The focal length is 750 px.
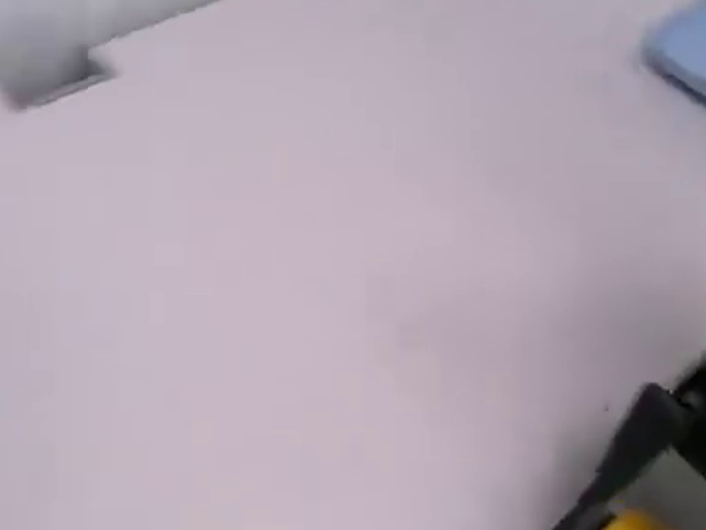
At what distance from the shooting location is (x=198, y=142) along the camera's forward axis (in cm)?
42.8

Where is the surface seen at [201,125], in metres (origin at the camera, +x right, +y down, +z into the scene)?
(-0.089, -0.081, 0.437)

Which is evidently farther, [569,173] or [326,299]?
[569,173]

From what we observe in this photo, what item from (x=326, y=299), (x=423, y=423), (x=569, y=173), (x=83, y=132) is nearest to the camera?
(x=423, y=423)

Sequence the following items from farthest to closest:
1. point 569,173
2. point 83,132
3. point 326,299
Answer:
point 569,173, point 83,132, point 326,299

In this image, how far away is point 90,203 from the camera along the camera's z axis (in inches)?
15.08

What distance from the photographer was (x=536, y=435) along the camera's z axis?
34.9 centimetres

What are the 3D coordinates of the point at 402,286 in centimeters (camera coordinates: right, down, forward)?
(2.5, 1.1, 38.9)

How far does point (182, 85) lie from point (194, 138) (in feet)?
0.16

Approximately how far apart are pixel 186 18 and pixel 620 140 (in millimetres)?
295

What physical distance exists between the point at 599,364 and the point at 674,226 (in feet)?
0.41

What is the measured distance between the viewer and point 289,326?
35.9 centimetres

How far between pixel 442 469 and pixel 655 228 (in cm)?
21.9

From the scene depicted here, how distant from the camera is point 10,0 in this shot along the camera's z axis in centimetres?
42.9

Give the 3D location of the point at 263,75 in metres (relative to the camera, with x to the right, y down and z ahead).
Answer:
(-0.058, -0.119, 0.479)

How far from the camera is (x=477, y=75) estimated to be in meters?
0.52

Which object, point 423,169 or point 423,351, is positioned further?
point 423,169

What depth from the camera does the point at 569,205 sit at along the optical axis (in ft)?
1.49

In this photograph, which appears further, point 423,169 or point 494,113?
point 494,113

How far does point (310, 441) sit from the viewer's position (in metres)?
0.32

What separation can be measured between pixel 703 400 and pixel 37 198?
322 mm

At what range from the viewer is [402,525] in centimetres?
30.7

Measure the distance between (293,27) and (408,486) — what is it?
0.33 m
